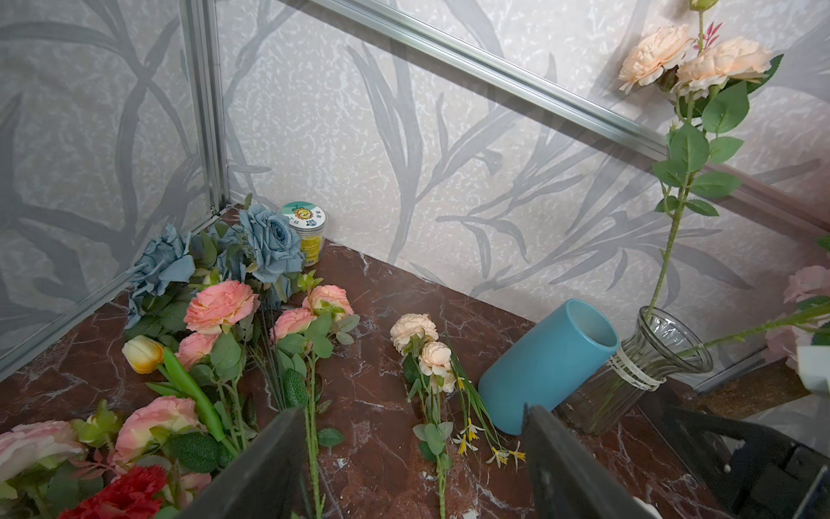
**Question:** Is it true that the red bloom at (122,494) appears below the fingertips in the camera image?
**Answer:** Yes.

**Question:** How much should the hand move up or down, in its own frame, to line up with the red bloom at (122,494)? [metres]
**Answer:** 0.159 metres down.

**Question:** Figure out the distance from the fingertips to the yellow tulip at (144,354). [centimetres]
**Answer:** 39.3 centimetres.

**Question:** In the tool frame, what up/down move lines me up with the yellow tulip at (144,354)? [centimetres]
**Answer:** 15.5 centimetres down.

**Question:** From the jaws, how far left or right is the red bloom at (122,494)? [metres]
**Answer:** 0.219 metres left.

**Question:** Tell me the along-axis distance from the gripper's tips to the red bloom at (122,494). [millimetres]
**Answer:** 57 millimetres.

